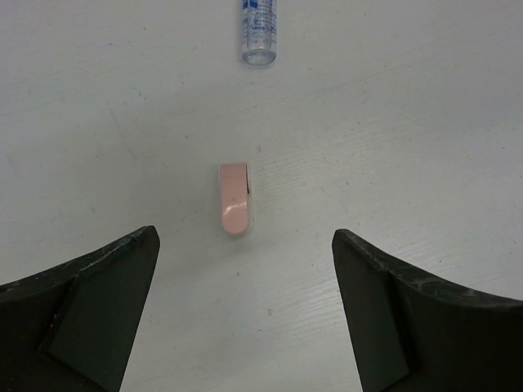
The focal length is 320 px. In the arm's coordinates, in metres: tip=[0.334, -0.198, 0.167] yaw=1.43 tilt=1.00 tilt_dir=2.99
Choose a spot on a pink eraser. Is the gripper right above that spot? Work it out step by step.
Pink eraser: at (234, 189)
Spot straight below the gripper: (249, 236)
Gap right in the picture ≈ -0.010 m
Gap up in the picture ≈ 0.038 m
Picture right, in the arm's axes = (cos(yaw), sin(yaw)) = (cos(1.43), sin(1.43)) = (0.140, 0.990)
Picture up, in the arm's axes = (-sin(yaw), cos(yaw)) = (-0.990, 0.140)
Move = gap right · picture right + gap up · picture up = -0.010 · (0.140, 0.990) + 0.038 · (-0.990, 0.140) = (-0.039, -0.005) m
New position = tip + move = (0.334, -0.198) + (-0.039, -0.005) = (0.295, -0.203) m
Distance to move = √((-0.039)² + (-0.005)²) = 0.039 m
Lined up (within 0.02 m)? 0.039 ≥ 0.02, so no
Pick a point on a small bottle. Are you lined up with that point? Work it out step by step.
Small bottle: at (258, 24)
Spot straight below the gripper: (249, 236)
Gap right in the picture ≈ 0.009 m
Gap up in the picture ≈ 0.191 m
Picture right, in the arm's axes = (cos(yaw), sin(yaw)) = (cos(1.43), sin(1.43)) = (0.140, 0.990)
Picture up, in the arm's axes = (-sin(yaw), cos(yaw)) = (-0.990, 0.140)
Move = gap right · picture right + gap up · picture up = 0.009 · (0.140, 0.990) + 0.191 · (-0.990, 0.140) = (-0.188, 0.036) m
New position = tip + move = (0.334, -0.198) + (-0.188, 0.036) = (0.146, -0.162) m
Distance to move = √((-0.188)² + 0.036²) = 0.191 m
Lined up (within 0.02 m)? 0.191 ≥ 0.02, so no
